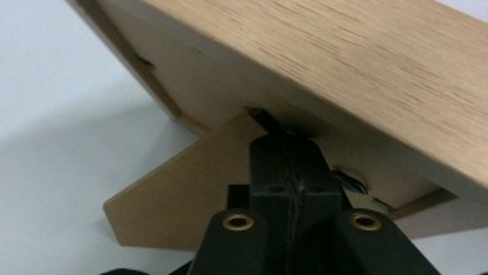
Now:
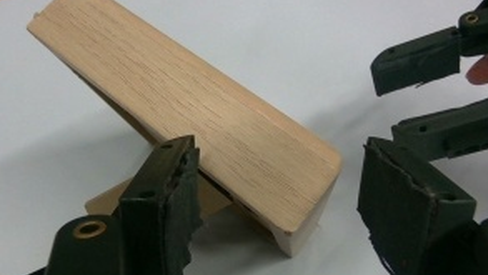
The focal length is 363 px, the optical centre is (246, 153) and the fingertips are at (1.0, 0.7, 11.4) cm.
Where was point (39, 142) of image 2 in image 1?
[36, 121]
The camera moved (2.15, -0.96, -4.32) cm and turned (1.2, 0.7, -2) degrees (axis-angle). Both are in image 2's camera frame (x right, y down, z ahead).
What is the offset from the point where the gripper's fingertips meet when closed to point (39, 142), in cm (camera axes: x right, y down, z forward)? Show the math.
Match in image 1: (36, 121)
Lens distortion: small
Corrected for the turn = (36, 121) rotated by (-1.2, -0.7, 2) degrees = (32, 121)
Parallax in y = 121 - 142 = -21 px
Pixels from centre = 121 - 153 = -32 px
Depth = (focal length * move down - pixels from centre * move ahead) / parallax = (363 * (-0.96) - (-32) * (-4.32)) / (-21) = (-348.48 - 138.24) / (-21) = -486.72 / (-21) = 23.2 cm
Right of the camera = (x - centre x) * depth / focal length = (39 - 246) * 23.2 / 363 = -13.2 cm
Down from the camera = (y - centre y) * depth / focal length = (142 - 153) * 23.2 / 363 = -0.7 cm
From the fingertips = (right, down, depth) - fingertips = (-13.2, -0.7, 23.2) - (1.0, 0.7, 11.4) = (-14.2, -1.4, 11.8) cm
Would the fingertips close on that exact spot? no
